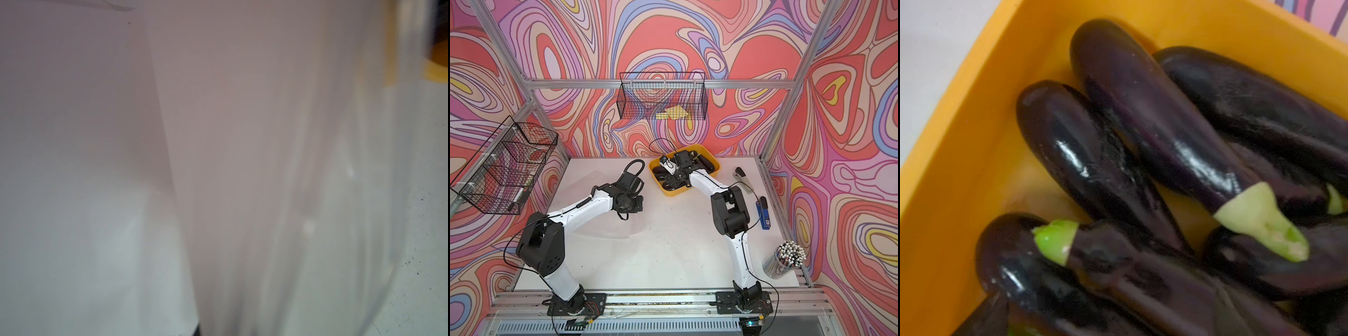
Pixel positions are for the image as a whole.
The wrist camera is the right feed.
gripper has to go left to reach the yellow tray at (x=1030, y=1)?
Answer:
yes
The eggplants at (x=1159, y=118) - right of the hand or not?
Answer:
yes
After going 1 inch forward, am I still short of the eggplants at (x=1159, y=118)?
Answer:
yes
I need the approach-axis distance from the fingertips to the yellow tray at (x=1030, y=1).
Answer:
Estimated 76 millimeters.
